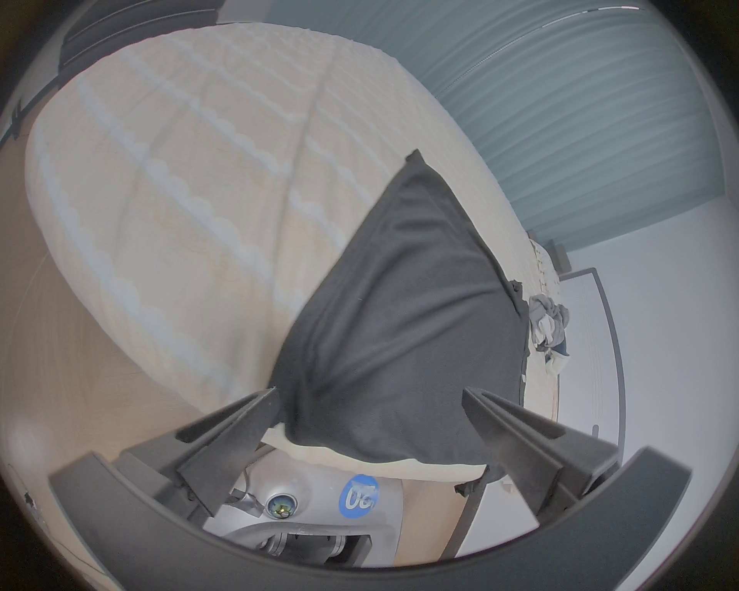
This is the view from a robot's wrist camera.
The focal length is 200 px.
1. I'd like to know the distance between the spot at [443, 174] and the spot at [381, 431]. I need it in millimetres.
485 mm
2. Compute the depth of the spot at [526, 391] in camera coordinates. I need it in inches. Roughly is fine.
18 in
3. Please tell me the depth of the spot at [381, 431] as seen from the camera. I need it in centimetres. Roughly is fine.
16 cm
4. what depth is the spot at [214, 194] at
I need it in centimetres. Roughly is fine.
12 cm
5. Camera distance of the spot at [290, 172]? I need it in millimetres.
157 mm
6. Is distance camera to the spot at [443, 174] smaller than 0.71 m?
yep
